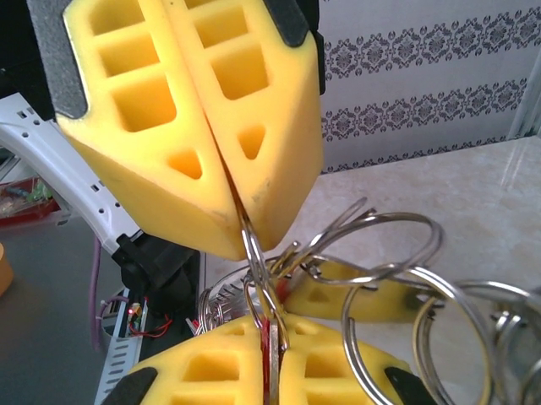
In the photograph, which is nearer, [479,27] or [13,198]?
[479,27]

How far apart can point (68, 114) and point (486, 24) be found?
30.45 inches

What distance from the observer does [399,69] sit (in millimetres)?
642

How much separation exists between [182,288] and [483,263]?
423mm

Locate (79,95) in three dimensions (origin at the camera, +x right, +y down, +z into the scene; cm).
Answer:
(-3.6, -2.1, 6.1)

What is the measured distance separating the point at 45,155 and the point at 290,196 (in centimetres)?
37.9

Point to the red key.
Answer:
(265,358)

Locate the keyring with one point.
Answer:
(250, 245)

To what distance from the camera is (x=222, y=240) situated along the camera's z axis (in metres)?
0.061

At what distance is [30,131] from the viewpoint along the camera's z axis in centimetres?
34.8

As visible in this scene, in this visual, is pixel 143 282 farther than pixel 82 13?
Yes

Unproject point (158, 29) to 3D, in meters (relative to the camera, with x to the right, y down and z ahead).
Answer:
(-0.022, -0.035, 0.065)

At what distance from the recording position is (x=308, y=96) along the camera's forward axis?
6.3 centimetres

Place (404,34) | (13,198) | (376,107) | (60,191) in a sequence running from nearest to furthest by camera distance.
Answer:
(60,191)
(404,34)
(376,107)
(13,198)

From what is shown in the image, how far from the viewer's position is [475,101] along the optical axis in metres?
0.707

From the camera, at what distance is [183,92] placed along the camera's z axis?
0.060m

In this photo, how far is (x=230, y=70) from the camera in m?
0.065

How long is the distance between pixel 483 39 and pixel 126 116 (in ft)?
2.531

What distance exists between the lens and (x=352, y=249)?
0.522m
